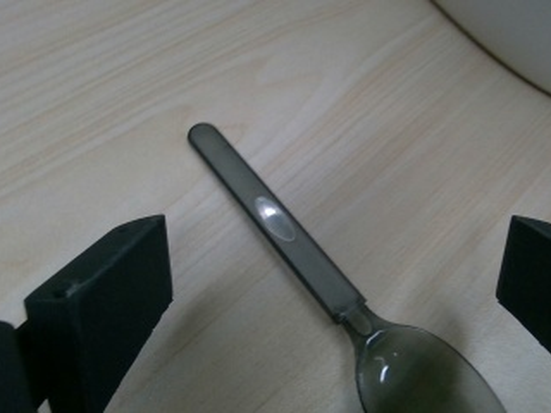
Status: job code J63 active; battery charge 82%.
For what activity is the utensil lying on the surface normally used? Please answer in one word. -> Eating
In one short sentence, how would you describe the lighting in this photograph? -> The lighting is rather dim.
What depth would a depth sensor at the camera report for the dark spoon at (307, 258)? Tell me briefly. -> 111 millimeters from the camera.
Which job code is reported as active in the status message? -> Job code J63
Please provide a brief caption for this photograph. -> Dark translucent spoon on a wood-grain surface
